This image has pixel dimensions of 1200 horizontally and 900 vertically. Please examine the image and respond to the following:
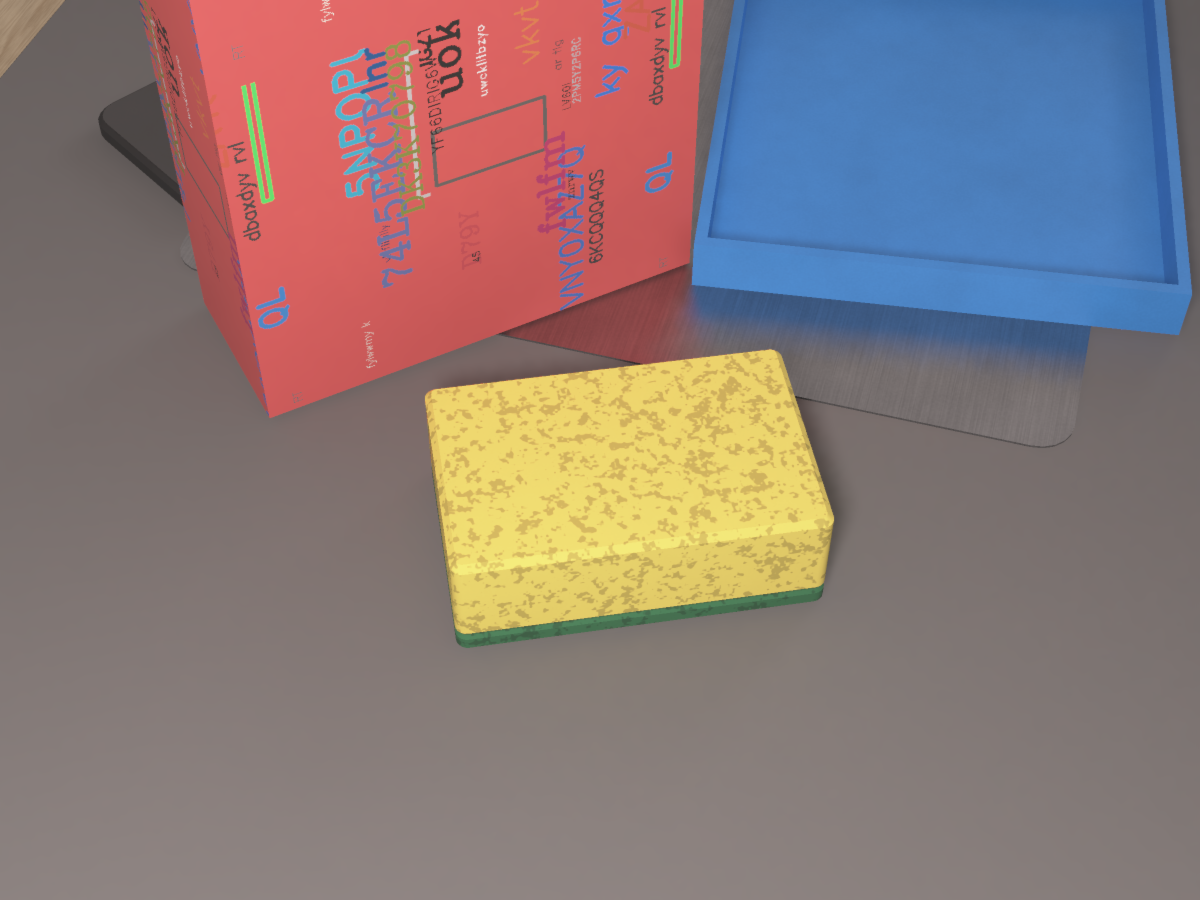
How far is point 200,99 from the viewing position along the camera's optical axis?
516mm

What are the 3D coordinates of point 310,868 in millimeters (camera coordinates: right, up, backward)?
(-77, -112, -498)

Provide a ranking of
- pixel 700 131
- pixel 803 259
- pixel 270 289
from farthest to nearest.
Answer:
1. pixel 700 131
2. pixel 803 259
3. pixel 270 289

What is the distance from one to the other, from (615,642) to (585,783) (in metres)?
0.048

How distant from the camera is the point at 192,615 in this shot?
1.813 feet

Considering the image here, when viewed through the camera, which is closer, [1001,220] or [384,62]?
[384,62]

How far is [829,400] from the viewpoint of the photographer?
61.0cm

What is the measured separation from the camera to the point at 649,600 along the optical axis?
54.1 cm

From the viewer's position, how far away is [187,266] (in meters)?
0.652

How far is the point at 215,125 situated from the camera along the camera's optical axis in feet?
1.683

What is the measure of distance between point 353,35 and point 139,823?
0.224m

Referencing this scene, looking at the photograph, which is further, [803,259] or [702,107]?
[702,107]

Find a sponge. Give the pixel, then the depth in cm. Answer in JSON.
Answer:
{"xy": [625, 497], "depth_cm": 53.4}

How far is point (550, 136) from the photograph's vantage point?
0.578m

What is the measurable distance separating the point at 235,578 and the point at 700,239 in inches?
7.69

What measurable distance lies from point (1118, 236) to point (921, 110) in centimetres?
9.4

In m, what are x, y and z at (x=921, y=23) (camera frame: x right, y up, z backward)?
(0.128, 0.170, -0.741)

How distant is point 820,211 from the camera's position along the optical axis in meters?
0.667
